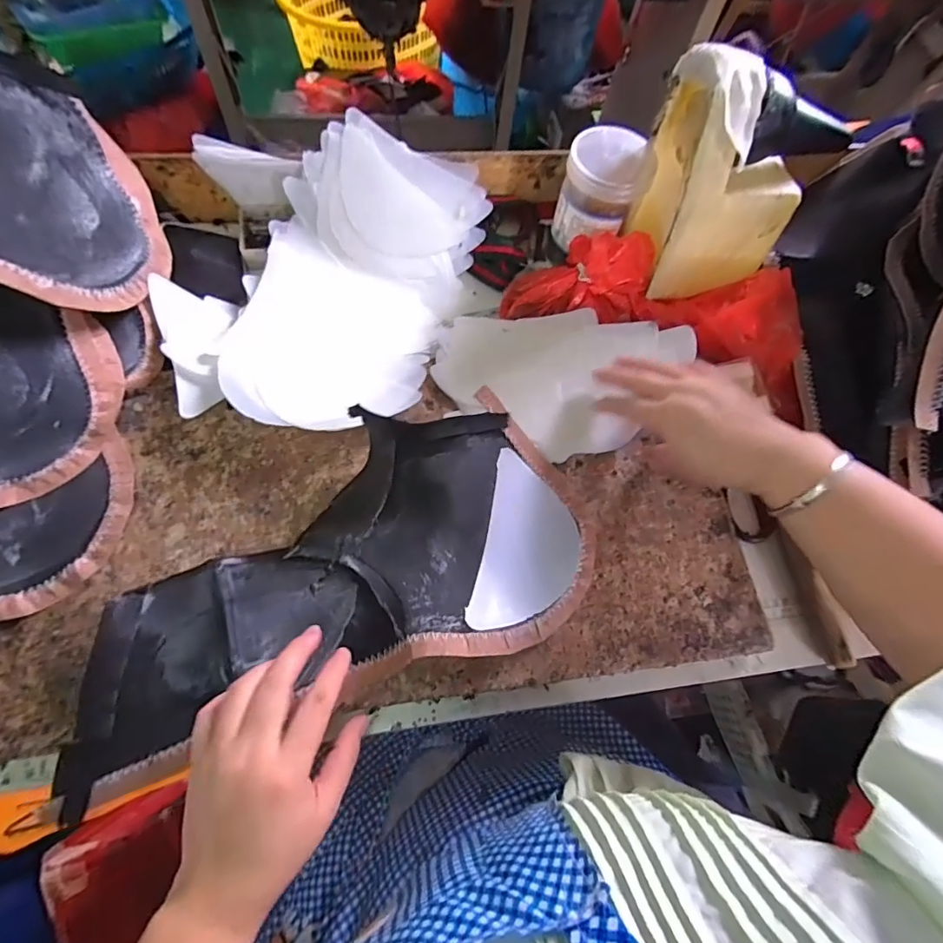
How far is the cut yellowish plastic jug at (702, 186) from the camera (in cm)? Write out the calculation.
Edges: (746, 50), (669, 298)
Actual size ≈ 24.4 cm
Size in the image = √((746 − 669)² + (298 − 50)²) = 260 px
Focal length ≈ 480 px
Depth = focal length × actual size / size in the image = 480 × 24.4 / 260 = 45.0 cm
